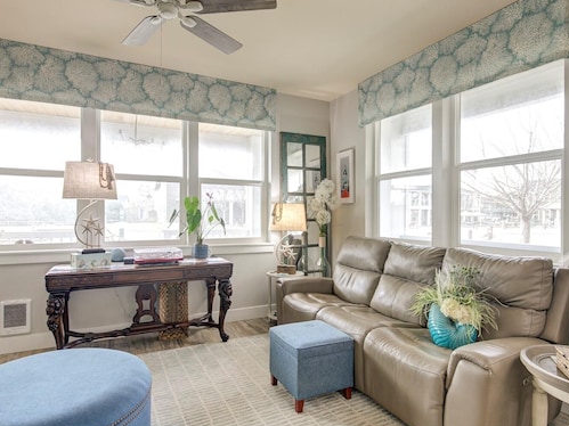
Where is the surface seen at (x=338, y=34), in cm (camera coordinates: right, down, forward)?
(46, -155, 287)

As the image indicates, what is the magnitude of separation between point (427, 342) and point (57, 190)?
11.7 ft

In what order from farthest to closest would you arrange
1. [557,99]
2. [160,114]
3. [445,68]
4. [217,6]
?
[160,114]
[445,68]
[557,99]
[217,6]

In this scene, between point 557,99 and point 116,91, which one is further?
point 116,91

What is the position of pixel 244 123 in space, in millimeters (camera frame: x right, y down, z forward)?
(-495, -1087, 3932)

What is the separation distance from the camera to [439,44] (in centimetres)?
300

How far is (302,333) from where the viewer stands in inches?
87.9

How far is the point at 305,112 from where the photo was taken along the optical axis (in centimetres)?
441

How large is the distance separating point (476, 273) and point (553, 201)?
2.73 feet

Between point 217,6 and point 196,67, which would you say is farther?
point 196,67

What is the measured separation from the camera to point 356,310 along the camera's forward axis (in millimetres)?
2730

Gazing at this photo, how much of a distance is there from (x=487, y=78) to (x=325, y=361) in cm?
249

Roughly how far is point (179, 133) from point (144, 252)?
1.47 meters

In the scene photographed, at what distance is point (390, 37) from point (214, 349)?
3.30m

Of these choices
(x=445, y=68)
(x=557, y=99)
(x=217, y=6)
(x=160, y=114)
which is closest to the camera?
(x=217, y=6)

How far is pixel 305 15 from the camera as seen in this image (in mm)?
2576

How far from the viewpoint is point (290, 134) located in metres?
4.26

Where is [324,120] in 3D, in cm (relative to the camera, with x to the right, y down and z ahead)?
(55, -130, 456)

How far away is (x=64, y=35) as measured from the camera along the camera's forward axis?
282cm

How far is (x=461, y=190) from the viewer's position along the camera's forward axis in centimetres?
299

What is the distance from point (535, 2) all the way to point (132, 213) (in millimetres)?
3865

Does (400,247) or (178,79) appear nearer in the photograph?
(400,247)

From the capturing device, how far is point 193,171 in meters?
3.73
